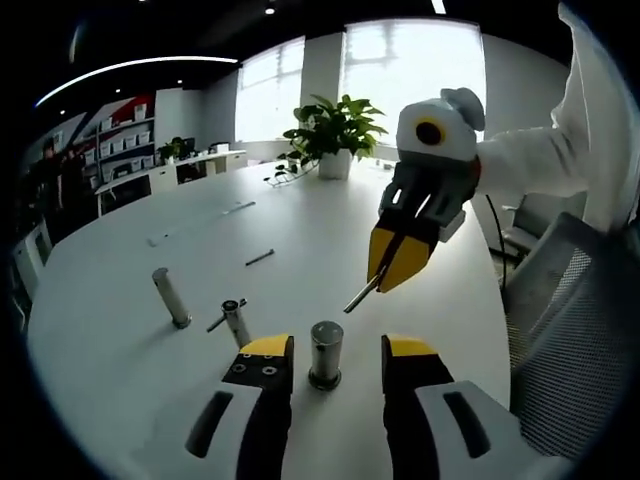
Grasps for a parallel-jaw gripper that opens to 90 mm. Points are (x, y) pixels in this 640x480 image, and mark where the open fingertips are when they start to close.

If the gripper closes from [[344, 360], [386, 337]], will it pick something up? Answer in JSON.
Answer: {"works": false, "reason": "finger_hits_object"}

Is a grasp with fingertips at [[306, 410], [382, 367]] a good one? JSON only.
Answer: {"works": false, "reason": "misses"}

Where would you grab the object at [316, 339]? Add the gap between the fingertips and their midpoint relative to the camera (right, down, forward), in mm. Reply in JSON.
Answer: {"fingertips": [[286, 371], [361, 341]], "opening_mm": 60, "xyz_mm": [-5, 79, 134]}

